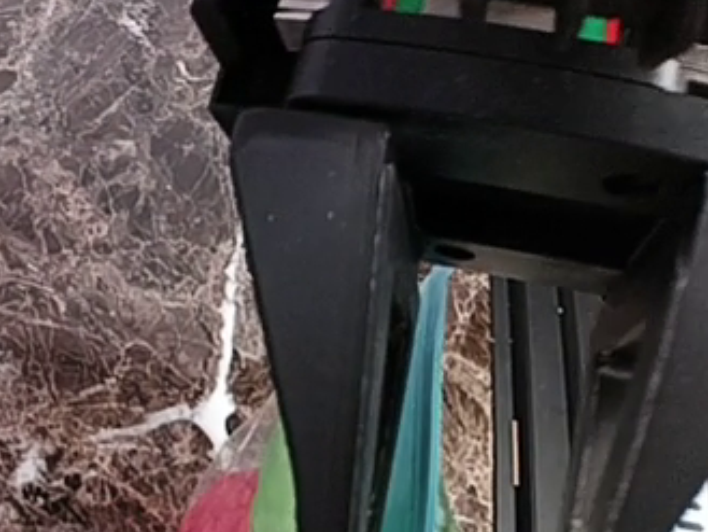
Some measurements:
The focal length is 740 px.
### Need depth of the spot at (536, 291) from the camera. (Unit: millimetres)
Approx. 348 millimetres

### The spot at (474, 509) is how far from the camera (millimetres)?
Approx. 267 millimetres

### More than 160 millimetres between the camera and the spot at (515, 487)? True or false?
True

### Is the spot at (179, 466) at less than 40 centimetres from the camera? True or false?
True

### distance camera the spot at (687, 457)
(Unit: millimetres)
Approx. 81 millimetres

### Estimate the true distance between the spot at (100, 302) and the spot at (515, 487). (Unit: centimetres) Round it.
Approx. 18 centimetres

